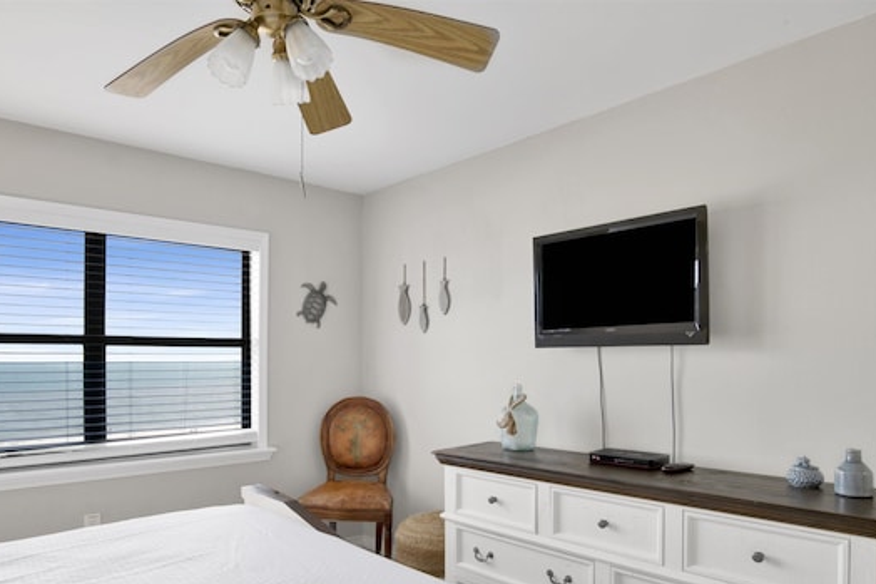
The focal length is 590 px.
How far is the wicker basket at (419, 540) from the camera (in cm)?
301.6
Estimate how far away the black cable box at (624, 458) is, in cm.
241.0
